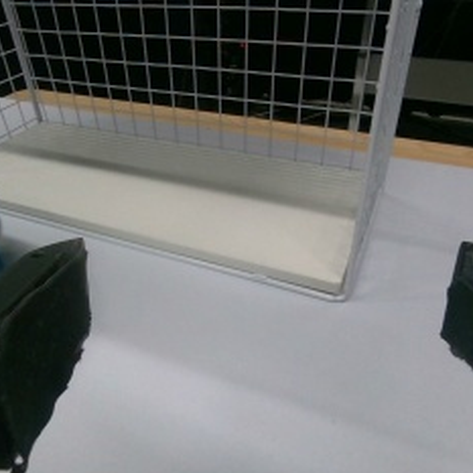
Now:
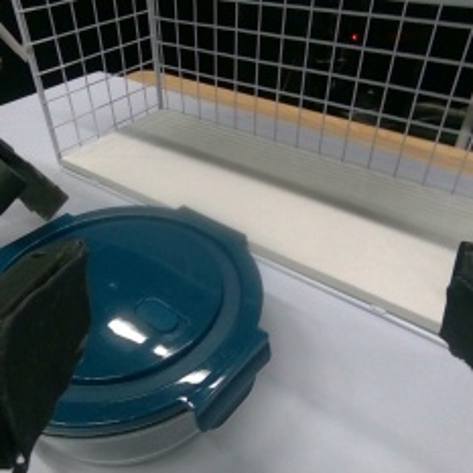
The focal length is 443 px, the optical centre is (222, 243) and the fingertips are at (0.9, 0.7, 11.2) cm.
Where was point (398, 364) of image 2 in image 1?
[283, 322]
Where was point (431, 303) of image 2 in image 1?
[307, 263]
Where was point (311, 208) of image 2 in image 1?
[193, 195]
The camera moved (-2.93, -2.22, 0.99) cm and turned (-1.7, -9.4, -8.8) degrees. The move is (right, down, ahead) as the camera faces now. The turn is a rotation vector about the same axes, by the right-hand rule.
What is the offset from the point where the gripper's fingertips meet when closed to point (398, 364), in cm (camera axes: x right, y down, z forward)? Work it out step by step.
Match in image 1: (283, 322)
Lens distortion: small
With the camera's turn undone = (283, 322) rotated by (1.7, 9.4, 8.8) degrees = (346, 325)
Disparity in x = 346 - 398 = -52 px
Pixels from centre = 346 - 222 = 124 px
Depth = (focal length * move right - pixels from centre * move ahead) / disparity = (443 * (-2.93) - 124 * 0.99) / (-52) = (-1297.99 - 122.76) / (-52) = -1420.75 / (-52) = 27.3 cm
Right of the camera = (x - centre x) * depth / focal length = (398 - 222) * 27.3 / 443 = 10.8 cm
Down from the camera = (y - centre y) * depth / focal length = (364 - 243) * 27.3 / 443 = 7.5 cm
From the fingertips = (right, down, depth) - fingertips = (10.8, 7.5, 27.3) - (0.9, 0.7, 11.2) = (9.9, 6.8, 16.1) cm
Would the fingertips close on that exact spot? no
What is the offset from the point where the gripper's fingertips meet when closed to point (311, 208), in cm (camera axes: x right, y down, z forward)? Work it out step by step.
Match in image 1: (193, 195)
Lens distortion: small
With the camera's turn undone = (193, 195) rotated by (1.7, 9.4, 8.8) degrees = (274, 183)
Disparity in x = 274 - 311 = -37 px
Pixels from centre = 274 - 222 = 52 px
Depth = (focal length * move right - pixels from centre * move ahead) / disparity = (443 * (-2.93) - 52 * 0.99) / (-37) = (-1297.99 - 51.48) / (-37) = -1349.47 / (-37) = 36.5 cm
Right of the camera = (x - centre x) * depth / focal length = (311 - 222) * 36.5 / 443 = 7.3 cm
Down from the camera = (y - centre y) * depth / focal length = (208 - 243) * 36.5 / 443 = -2.9 cm
From the fingertips = (right, down, depth) - fingertips = (7.3, -2.9, 36.5) - (0.9, 0.7, 11.2) = (6.4, -3.6, 25.3) cm
Would the fingertips close on that exact spot? no
